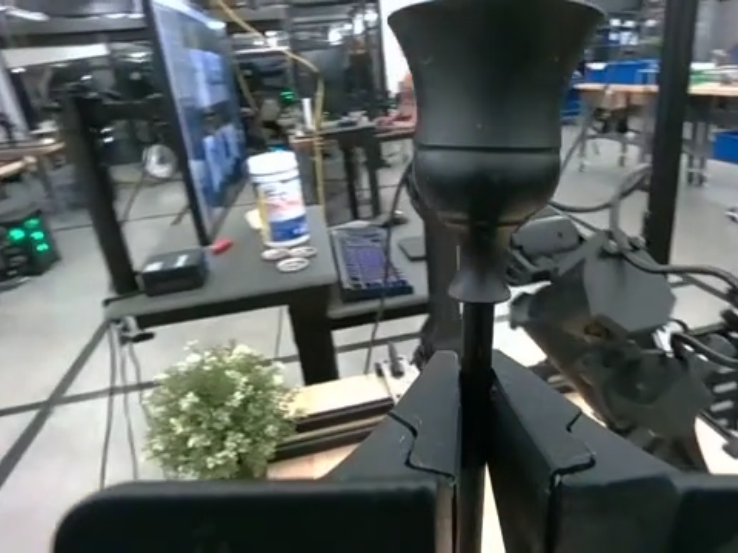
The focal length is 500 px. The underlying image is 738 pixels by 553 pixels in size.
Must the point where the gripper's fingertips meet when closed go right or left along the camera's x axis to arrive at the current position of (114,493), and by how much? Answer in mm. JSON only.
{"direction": "left", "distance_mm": 39}

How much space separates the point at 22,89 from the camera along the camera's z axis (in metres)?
4.749

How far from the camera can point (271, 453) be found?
61.7 centimetres

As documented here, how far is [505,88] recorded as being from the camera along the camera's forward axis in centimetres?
7.1

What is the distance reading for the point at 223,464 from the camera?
1.930ft

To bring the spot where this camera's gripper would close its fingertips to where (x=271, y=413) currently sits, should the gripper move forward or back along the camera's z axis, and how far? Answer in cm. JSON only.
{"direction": "forward", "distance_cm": 51.9}

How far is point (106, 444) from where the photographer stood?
2220mm

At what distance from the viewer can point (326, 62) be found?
3.926 m

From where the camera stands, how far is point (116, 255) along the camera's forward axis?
1.025m

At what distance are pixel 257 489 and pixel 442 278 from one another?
672mm

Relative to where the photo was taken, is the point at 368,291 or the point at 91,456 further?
the point at 91,456

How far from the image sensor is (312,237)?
4.128 feet

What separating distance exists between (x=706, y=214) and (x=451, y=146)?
4755 mm

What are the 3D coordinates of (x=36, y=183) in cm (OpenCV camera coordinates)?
(-326.2, -91.6, 520.7)

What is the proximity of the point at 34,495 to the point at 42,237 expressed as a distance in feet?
10.219

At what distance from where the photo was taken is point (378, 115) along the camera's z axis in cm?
396.3

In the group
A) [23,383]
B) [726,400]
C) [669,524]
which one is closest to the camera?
[669,524]

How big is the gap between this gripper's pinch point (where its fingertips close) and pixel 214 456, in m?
0.551

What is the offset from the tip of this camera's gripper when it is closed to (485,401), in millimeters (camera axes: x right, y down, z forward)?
(1, 3, -18)

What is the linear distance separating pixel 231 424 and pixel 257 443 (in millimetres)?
39

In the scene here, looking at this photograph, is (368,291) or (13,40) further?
(13,40)

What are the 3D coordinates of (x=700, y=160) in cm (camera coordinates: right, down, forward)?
(292.7, -102.9, 412.3)

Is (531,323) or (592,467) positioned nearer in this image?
(592,467)

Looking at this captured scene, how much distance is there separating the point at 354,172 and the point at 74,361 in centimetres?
220.2

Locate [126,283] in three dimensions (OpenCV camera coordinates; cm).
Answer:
(-48.9, 1.4, 105.9)

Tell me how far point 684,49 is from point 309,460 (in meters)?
0.782

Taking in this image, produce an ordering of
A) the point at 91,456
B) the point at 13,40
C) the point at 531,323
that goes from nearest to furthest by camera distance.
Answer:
the point at 531,323 < the point at 91,456 < the point at 13,40
